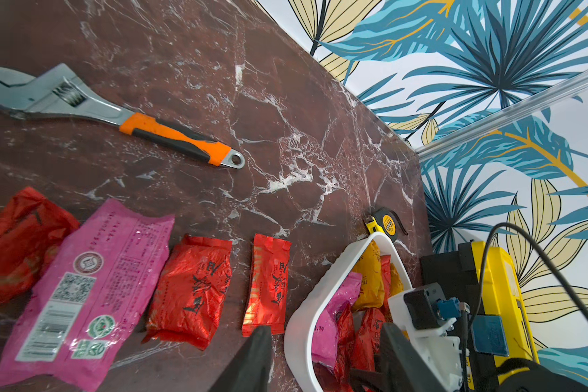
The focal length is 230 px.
Q1. If the pink sachet seen at (x=92, y=291) were pushed a little toward the right edge of the frame, would it get farther from the centre?
(A) yes
(B) no
A1. (B) no

Q2. In photo terms, if a rope tied to the pink sachet seen at (x=92, y=291) is pulled rightwards, does the pink sachet seen at (x=92, y=291) move away from the centre or toward the centre?
(A) away from the centre
(B) toward the centre
A2. (B) toward the centre

